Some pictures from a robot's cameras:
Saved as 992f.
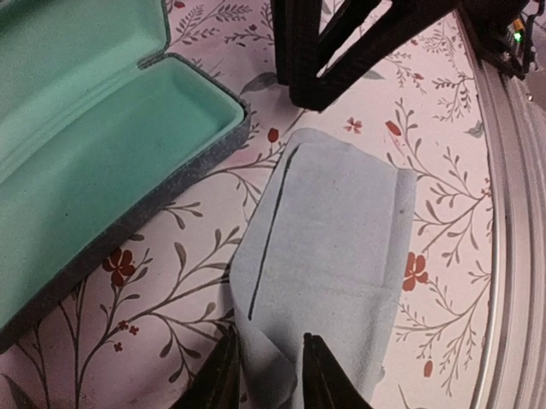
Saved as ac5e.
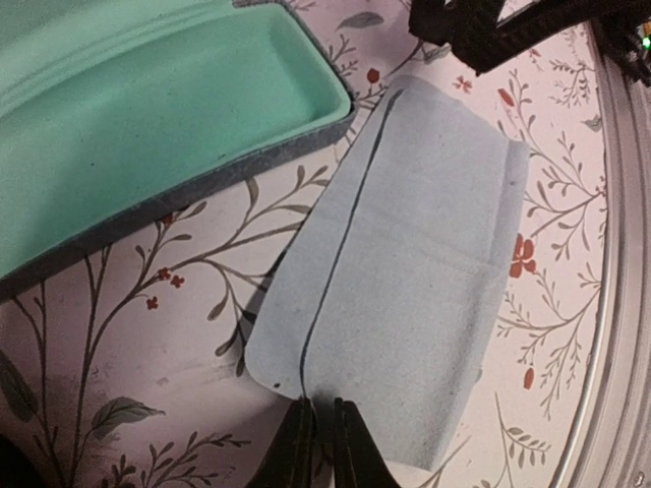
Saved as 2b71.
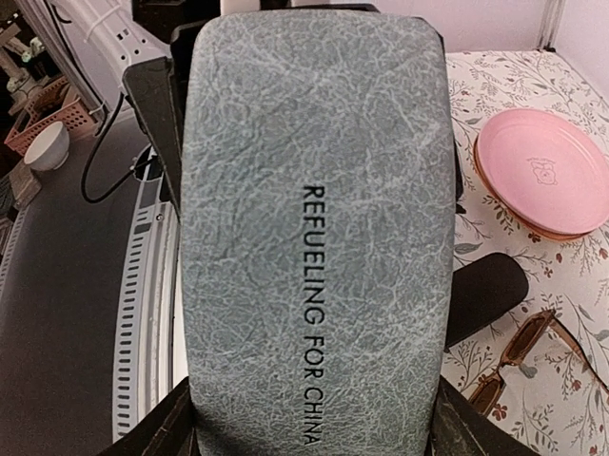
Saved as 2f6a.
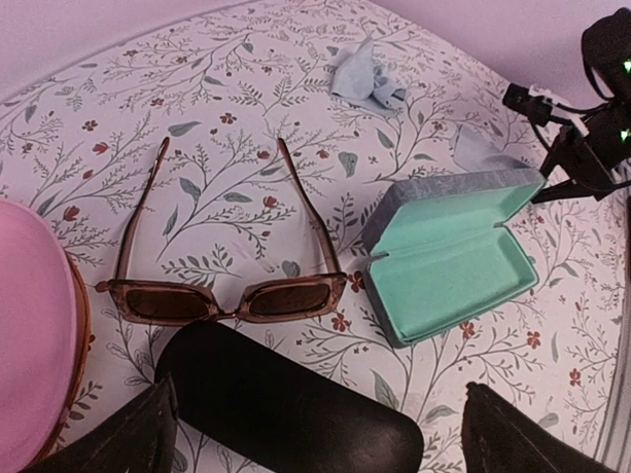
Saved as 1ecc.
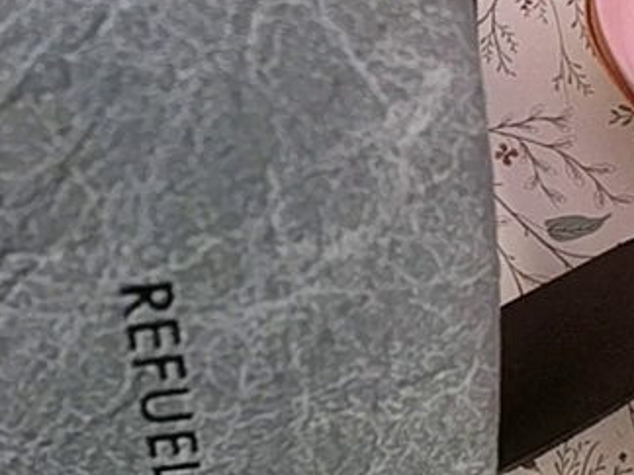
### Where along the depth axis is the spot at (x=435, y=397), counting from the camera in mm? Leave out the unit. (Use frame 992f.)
102

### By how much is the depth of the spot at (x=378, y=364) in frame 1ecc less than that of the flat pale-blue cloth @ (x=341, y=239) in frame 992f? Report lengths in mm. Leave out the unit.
64

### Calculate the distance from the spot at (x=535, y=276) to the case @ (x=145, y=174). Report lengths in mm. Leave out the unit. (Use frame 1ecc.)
276

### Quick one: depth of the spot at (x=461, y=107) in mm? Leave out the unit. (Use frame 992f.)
170

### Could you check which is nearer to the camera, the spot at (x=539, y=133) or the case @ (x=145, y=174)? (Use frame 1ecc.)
case @ (x=145, y=174)

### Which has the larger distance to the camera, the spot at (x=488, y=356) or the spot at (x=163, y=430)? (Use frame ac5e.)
spot at (x=488, y=356)

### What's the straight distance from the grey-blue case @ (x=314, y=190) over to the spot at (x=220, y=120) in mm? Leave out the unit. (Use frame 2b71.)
27

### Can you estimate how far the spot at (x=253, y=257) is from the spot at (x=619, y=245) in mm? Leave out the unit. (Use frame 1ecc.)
261

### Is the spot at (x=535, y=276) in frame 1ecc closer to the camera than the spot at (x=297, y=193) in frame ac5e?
No.

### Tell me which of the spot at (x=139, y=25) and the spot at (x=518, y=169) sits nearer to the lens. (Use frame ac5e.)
spot at (x=139, y=25)

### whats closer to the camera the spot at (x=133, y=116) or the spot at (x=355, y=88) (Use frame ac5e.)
spot at (x=133, y=116)

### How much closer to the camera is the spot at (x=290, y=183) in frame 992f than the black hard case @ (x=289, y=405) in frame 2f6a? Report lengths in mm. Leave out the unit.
39

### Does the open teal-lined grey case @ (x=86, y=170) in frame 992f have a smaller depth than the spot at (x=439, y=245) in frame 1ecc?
No.

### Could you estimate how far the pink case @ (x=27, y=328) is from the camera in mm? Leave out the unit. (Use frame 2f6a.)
167

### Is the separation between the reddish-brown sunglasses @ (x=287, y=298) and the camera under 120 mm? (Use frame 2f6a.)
No.

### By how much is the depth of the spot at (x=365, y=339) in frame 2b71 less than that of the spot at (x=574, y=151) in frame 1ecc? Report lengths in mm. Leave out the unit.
258

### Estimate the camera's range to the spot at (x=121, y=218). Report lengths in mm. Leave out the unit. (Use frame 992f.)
101

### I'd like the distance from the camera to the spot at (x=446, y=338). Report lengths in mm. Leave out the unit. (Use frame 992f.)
114

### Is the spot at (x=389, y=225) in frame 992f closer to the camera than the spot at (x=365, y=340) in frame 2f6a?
Yes.

